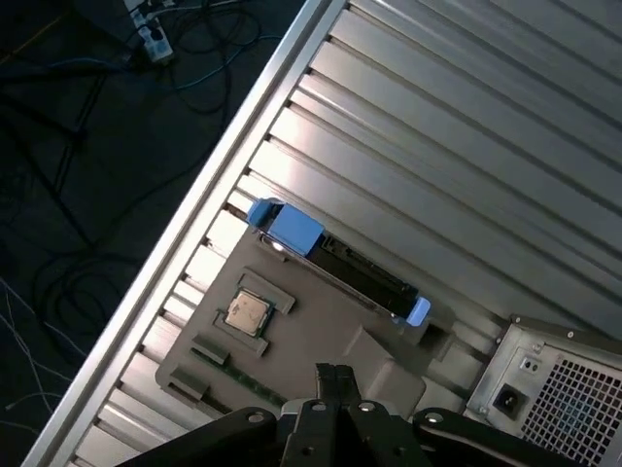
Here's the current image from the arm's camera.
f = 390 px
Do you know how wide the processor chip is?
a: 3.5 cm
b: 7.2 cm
a

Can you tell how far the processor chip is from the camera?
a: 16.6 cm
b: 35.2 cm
b

